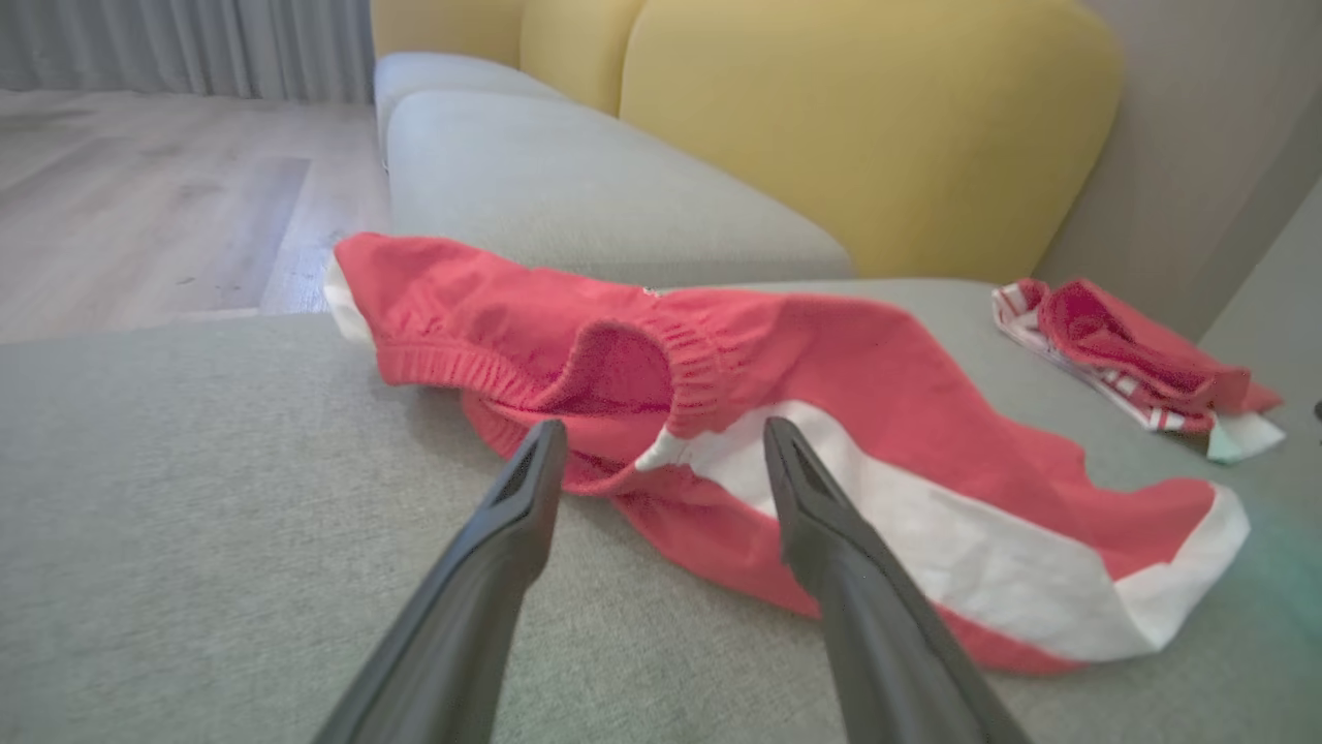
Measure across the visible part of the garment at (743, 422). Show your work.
Real span ≈ 35.8 cm
Edge pixels: (327, 274), (1207, 588)
Apparent span = √((1207 - 327)² + (588 - 274)²) = 934 px
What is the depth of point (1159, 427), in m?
0.30
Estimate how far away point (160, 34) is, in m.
2.29
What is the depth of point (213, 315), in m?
0.90
